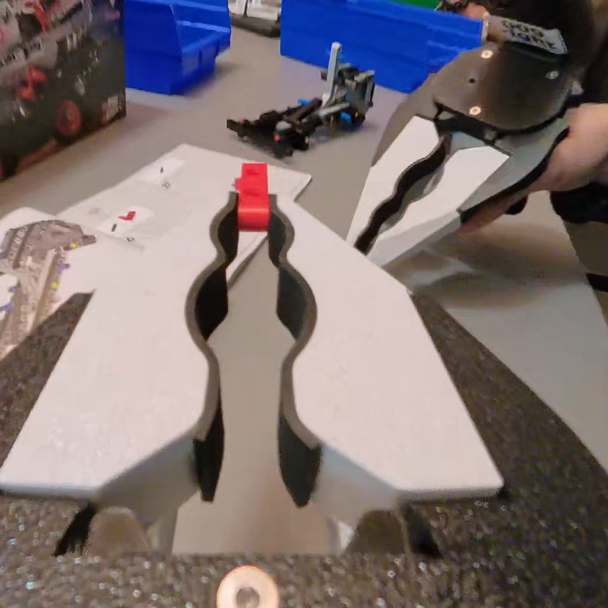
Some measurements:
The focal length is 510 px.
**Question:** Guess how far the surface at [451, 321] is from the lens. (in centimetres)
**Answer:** 9.5

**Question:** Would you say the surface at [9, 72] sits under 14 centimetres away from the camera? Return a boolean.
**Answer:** false

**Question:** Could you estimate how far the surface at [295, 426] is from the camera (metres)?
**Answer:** 0.074

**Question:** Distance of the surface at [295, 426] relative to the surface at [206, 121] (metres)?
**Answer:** 0.505

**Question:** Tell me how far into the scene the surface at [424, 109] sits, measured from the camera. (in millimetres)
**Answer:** 305

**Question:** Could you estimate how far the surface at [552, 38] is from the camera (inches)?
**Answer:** 10.3

